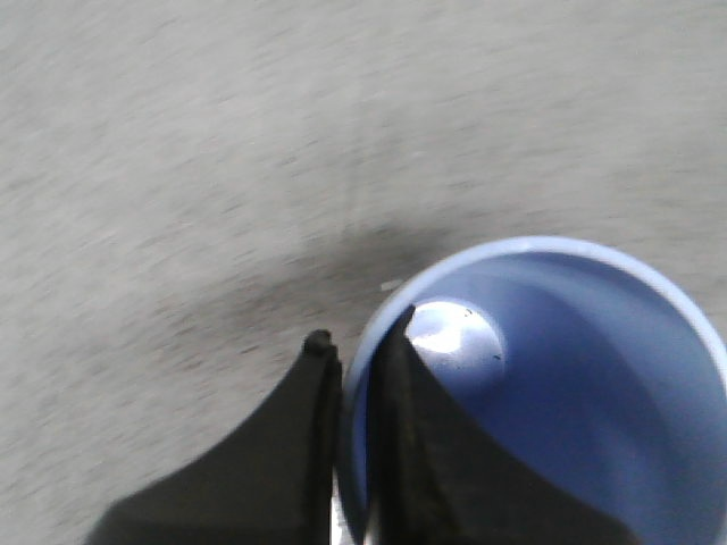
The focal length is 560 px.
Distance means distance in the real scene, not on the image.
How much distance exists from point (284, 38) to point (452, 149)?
0.339 ft

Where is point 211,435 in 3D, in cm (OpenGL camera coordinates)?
(-6.8, -8.3, -24.8)

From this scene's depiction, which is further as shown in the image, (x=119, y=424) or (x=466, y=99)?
(x=466, y=99)

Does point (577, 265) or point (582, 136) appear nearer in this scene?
point (577, 265)

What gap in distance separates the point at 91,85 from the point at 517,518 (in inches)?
11.47

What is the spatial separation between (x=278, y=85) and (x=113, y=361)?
153 millimetres

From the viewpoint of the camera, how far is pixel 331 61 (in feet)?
0.928

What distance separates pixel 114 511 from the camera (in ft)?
0.194

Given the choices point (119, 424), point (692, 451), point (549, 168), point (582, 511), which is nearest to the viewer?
point (582, 511)

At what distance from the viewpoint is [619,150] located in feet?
0.891

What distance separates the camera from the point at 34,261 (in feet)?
0.870

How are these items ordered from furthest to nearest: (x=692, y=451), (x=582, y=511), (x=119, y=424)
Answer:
(x=119, y=424)
(x=692, y=451)
(x=582, y=511)

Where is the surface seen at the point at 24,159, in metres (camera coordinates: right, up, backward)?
(-0.167, 0.043, -0.275)

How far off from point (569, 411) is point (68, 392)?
0.214m

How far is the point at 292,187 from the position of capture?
27.0 centimetres

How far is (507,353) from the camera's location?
18.9cm

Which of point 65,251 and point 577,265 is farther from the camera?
point 65,251

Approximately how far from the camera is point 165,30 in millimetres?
288

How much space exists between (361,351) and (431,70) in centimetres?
20.6

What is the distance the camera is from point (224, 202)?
0.269 metres

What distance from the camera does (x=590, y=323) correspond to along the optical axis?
0.147 metres

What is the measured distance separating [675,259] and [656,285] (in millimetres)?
165

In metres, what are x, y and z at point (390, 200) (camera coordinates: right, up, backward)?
(0.012, 0.023, -0.268)
